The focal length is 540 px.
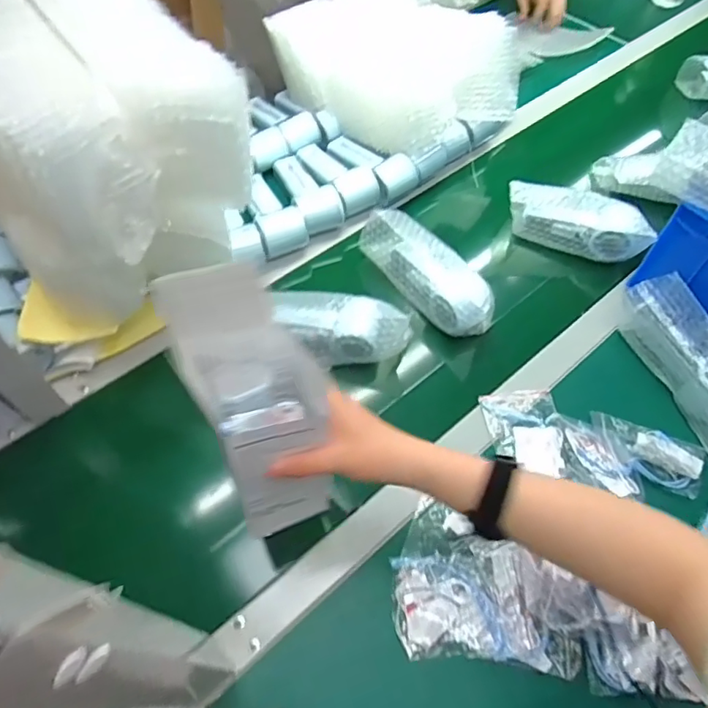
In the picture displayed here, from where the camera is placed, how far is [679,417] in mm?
627

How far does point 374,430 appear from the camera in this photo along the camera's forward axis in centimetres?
40.0

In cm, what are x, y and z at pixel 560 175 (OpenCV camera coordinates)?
(51.4, -44.3, 131.1)

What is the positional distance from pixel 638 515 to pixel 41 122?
0.517m

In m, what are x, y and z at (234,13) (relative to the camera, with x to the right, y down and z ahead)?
(-0.354, -1.012, 1.594)

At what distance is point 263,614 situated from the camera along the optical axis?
1.700ft

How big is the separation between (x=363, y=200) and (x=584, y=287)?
35.2 cm

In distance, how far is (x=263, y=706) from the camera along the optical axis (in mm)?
512

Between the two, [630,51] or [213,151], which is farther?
[630,51]

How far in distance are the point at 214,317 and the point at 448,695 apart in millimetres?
419

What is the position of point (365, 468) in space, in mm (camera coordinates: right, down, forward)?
(9, 84, 398)

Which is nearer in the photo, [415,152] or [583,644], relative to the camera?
[583,644]

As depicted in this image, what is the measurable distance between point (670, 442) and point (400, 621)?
0.349 metres

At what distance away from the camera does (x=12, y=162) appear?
1.410 feet

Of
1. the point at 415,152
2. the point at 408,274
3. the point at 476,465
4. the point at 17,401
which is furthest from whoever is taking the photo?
the point at 415,152

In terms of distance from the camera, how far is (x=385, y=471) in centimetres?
39.8

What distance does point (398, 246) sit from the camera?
68.4cm

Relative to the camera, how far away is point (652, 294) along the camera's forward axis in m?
0.627

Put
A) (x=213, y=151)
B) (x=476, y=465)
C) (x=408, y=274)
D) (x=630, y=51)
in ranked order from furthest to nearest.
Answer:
(x=630, y=51)
(x=408, y=274)
(x=213, y=151)
(x=476, y=465)

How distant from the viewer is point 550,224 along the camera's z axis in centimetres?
73.5

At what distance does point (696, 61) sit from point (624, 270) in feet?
1.530

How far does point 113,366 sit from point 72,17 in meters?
0.361

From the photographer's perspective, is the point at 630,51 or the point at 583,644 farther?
the point at 630,51
